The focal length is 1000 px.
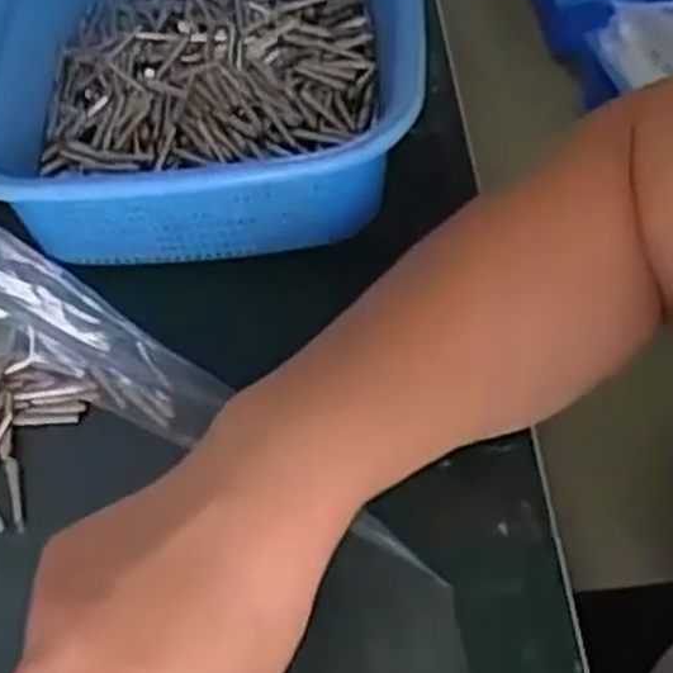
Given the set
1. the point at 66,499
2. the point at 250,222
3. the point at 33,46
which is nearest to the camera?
the point at 66,499

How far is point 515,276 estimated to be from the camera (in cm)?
34.2

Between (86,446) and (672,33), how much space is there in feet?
3.893

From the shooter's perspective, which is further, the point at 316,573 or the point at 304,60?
the point at 304,60

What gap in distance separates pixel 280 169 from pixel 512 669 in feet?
0.656

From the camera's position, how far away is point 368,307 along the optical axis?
36.0 centimetres

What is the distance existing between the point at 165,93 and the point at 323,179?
0.137 metres

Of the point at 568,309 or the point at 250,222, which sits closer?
the point at 568,309

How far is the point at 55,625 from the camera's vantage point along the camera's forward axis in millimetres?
285

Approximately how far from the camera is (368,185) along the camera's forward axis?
1.342ft

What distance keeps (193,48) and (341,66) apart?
77 mm

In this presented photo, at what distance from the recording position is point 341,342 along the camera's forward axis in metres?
0.342

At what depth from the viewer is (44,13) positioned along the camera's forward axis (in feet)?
1.829

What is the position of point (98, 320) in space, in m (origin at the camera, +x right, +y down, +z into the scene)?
(-0.089, -0.006, 0.370)

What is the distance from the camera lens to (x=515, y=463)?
384mm

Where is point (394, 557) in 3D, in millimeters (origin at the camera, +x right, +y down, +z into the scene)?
(20, 77, 352)

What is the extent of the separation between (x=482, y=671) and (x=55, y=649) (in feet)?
0.470

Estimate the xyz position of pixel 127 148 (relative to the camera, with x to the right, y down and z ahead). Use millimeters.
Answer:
(-101, -90, 479)

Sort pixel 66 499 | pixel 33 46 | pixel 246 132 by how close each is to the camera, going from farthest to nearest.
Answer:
pixel 33 46 → pixel 246 132 → pixel 66 499

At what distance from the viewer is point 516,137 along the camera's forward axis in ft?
5.391

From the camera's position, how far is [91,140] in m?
0.502

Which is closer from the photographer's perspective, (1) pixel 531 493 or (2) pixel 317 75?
(1) pixel 531 493

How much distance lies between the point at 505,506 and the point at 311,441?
0.099 metres
